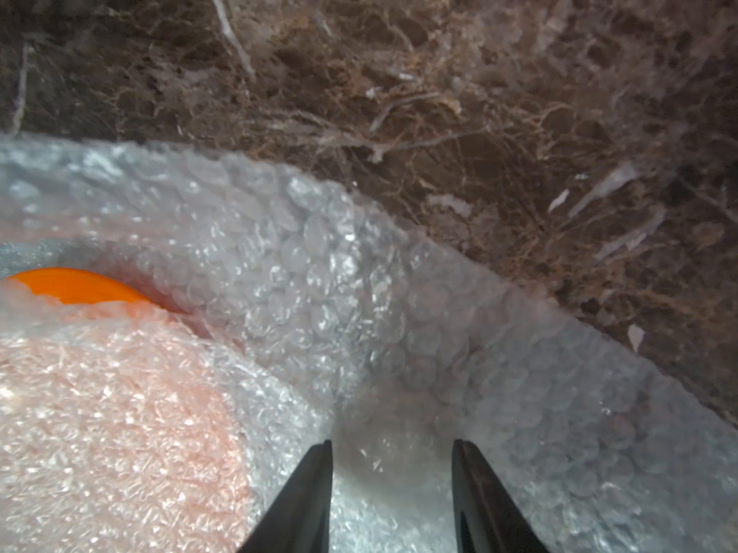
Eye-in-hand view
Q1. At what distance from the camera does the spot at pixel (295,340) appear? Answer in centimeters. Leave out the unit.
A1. 12.5

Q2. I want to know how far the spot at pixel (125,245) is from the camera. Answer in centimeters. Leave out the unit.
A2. 13.8

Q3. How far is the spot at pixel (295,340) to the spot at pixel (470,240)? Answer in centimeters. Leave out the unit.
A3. 7.5

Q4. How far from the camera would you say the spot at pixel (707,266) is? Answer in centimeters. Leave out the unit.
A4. 9.2

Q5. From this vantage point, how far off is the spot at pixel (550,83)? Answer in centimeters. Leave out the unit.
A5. 9.8

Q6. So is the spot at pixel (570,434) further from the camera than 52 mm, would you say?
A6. Yep

